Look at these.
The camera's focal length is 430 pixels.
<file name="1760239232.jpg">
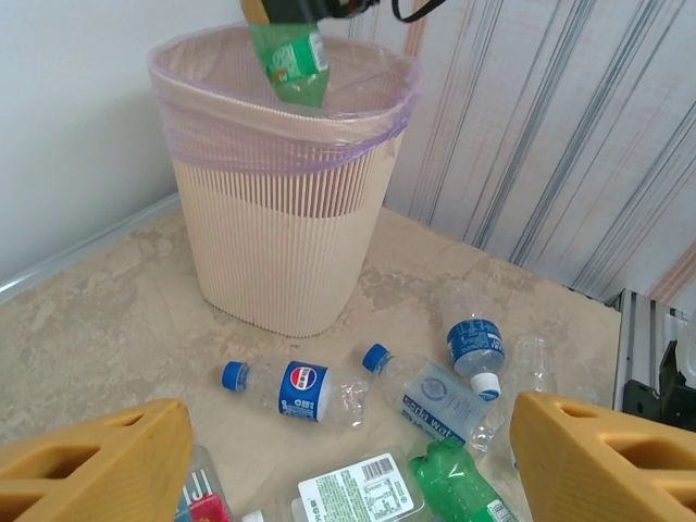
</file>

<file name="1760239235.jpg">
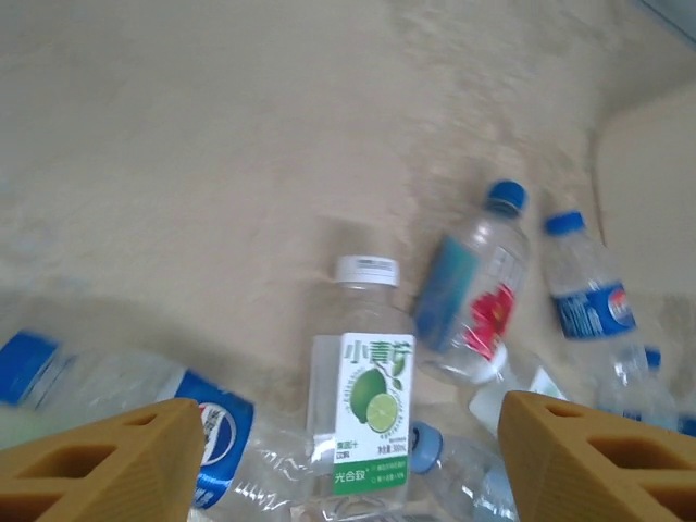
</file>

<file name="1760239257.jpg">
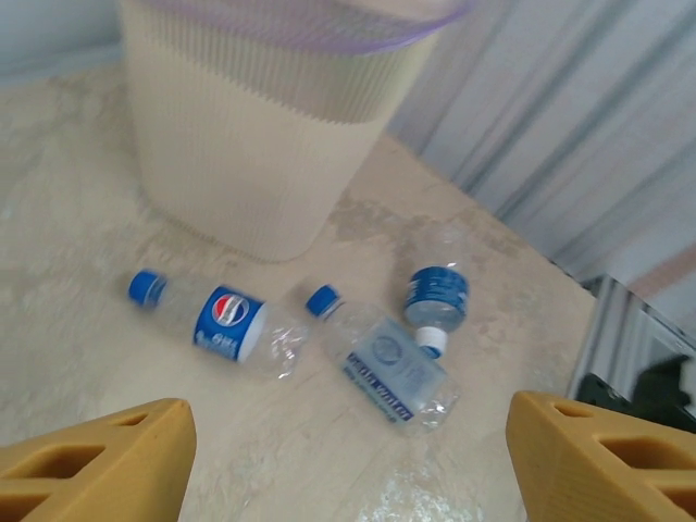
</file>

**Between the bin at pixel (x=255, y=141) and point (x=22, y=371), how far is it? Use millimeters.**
250 millimetres

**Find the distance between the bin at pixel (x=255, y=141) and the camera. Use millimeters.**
324 millimetres

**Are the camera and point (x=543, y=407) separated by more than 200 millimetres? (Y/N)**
N

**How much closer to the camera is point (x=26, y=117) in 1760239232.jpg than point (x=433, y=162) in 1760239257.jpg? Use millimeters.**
187 millimetres

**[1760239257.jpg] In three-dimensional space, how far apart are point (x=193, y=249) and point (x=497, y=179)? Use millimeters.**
492 millimetres

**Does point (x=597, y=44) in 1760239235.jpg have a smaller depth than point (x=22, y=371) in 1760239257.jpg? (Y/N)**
N

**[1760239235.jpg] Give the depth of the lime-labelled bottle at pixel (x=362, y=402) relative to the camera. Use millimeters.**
251 millimetres

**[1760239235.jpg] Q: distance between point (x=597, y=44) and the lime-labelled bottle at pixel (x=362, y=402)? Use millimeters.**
488 millimetres

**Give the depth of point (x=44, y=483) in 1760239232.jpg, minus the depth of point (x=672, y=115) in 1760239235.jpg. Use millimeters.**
-331 millimetres

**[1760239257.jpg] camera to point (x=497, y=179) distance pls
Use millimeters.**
687 millimetres

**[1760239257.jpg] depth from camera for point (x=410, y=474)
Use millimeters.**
377 millimetres

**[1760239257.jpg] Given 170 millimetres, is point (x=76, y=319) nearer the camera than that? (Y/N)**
N

